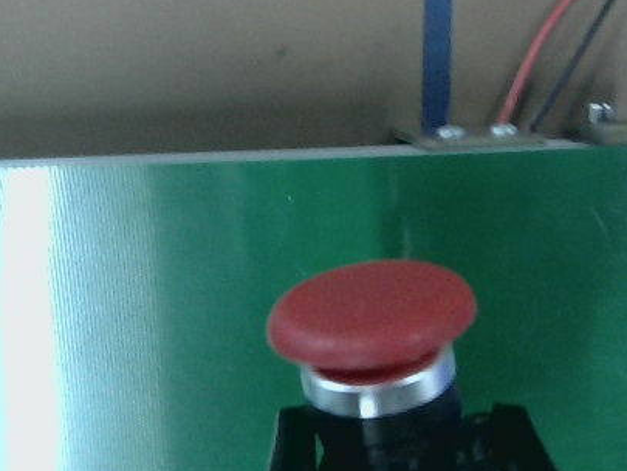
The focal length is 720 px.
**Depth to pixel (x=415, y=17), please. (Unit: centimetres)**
24.9cm.

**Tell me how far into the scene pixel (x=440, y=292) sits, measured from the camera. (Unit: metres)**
0.148m.

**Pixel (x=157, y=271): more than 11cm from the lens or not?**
Yes.

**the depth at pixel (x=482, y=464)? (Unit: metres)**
0.141m.

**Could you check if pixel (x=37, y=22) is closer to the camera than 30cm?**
Yes.

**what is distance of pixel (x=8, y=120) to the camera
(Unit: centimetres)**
26.1cm.

